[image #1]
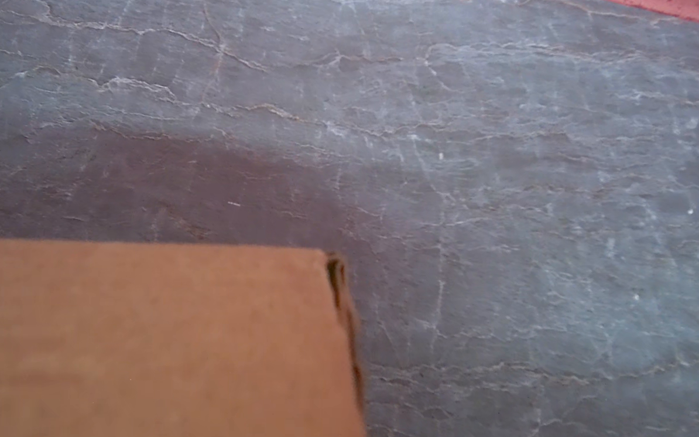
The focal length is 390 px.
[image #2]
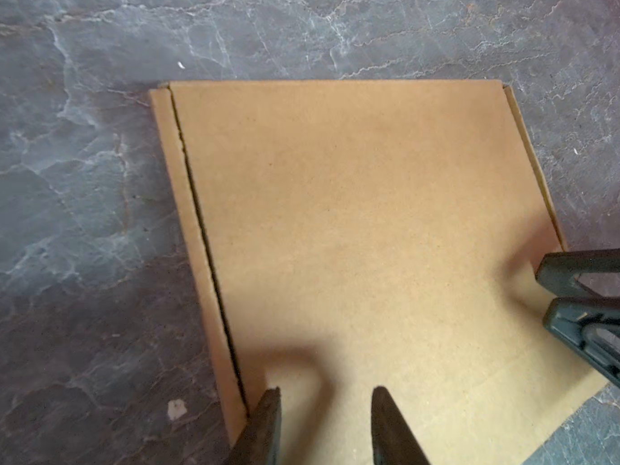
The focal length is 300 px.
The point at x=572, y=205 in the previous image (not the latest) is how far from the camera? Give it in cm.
Roughly 22.5 cm.
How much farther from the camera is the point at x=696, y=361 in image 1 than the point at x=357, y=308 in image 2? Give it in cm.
8.2 cm.
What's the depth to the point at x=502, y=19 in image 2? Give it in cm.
Roughly 28.0 cm.
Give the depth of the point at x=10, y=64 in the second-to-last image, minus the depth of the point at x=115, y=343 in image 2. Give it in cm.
8.1 cm.
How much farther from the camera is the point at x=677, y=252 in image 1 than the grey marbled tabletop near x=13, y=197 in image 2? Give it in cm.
10.2 cm.
